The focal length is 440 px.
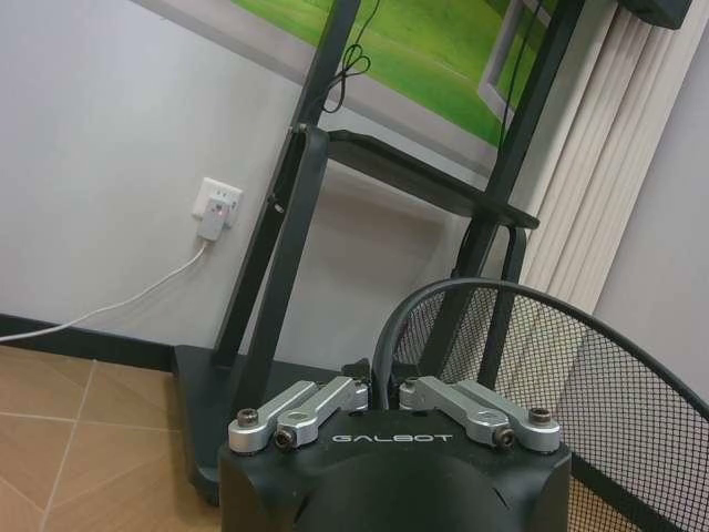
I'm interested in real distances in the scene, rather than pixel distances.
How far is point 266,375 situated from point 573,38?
1.14 meters

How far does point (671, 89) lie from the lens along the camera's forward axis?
3.893 feet

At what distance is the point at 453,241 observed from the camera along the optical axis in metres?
1.20

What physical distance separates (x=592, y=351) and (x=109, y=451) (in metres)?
1.23

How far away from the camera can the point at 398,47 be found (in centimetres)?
100.6

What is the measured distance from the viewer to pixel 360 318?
1.14 meters

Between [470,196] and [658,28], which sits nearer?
[470,196]

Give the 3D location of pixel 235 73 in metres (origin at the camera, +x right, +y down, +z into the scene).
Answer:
(-0.245, -0.405, 0.886)

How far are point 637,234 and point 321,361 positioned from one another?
965mm

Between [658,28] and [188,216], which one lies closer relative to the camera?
[188,216]

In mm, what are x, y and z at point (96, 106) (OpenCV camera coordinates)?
(-482, -308, 807)

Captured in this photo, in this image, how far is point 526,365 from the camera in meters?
1.21

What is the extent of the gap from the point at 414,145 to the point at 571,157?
403 millimetres

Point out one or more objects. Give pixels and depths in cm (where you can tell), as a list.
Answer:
- white cord (111, 307)
- wall plug (216, 205): 90.5 cm

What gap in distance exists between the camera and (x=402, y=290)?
116.8 cm

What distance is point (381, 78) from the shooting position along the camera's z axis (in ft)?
3.31

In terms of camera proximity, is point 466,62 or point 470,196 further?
point 466,62

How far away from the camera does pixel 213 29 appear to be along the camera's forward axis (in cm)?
85.1
